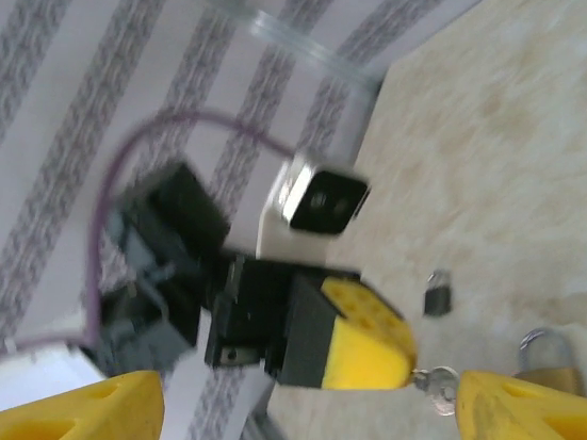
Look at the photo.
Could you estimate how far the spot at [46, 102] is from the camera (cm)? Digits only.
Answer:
73.0
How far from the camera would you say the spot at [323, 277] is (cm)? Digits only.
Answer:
23.7
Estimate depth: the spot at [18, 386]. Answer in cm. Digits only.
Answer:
31.3
